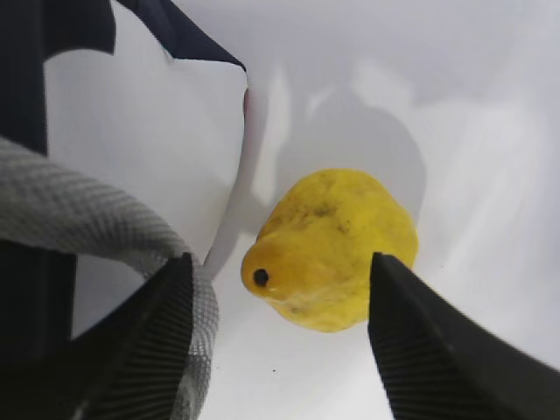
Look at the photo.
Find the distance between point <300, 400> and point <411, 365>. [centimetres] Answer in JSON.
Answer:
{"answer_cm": 16.2}
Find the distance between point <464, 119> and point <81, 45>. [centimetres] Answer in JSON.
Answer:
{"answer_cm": 17.4}
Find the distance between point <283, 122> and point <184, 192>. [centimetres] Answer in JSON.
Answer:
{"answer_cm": 8.6}
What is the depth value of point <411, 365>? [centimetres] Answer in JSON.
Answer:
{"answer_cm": 8.7}
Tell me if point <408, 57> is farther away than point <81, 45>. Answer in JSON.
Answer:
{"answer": true}
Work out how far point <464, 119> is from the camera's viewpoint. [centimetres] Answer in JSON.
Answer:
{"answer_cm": 21.5}
